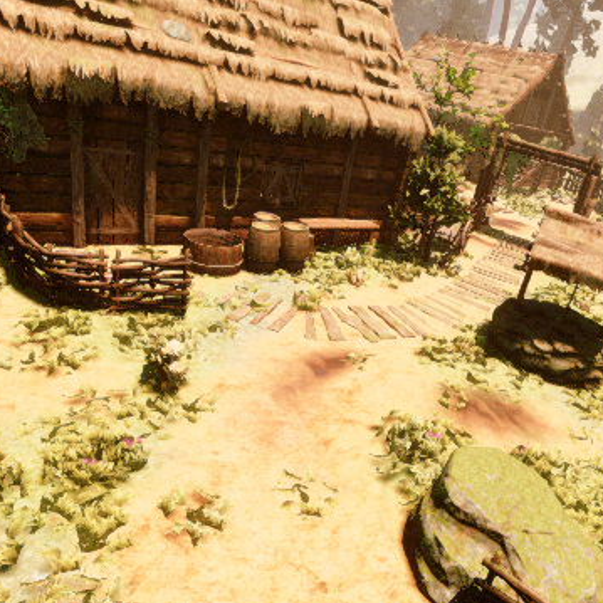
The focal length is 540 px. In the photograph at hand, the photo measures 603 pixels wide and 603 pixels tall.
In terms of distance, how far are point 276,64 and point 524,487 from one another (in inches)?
428

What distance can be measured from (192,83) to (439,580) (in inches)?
412

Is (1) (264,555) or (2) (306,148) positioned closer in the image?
(1) (264,555)

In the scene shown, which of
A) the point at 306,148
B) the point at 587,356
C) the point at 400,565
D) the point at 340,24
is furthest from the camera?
the point at 340,24

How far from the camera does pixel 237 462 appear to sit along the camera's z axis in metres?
6.78

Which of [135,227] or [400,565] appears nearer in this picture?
[400,565]

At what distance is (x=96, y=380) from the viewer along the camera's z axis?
783cm

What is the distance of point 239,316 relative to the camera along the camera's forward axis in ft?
34.4

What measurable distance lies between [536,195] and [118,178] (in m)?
25.5

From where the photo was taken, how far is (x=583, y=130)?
6439 centimetres

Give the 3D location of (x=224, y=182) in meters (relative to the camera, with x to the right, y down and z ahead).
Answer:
(-1.68, -2.70, 13.20)

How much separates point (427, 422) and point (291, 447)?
2.08 meters

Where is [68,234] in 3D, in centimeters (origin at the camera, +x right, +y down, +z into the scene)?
(-472, -131, 1217)

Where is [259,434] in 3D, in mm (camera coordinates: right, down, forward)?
(-532, 1836, 7356)

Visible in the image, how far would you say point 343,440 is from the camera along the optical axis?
7292mm

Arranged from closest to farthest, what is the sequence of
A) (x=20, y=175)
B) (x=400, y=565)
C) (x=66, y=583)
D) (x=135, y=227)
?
(x=66, y=583) < (x=400, y=565) < (x=20, y=175) < (x=135, y=227)

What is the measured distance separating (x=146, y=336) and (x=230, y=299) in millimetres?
2279

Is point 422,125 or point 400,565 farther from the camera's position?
point 422,125

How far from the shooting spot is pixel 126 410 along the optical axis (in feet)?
24.7

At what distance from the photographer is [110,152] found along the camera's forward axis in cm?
1197

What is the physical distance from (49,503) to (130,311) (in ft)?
14.5

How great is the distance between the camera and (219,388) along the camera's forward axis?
8238mm

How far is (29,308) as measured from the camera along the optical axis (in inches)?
365
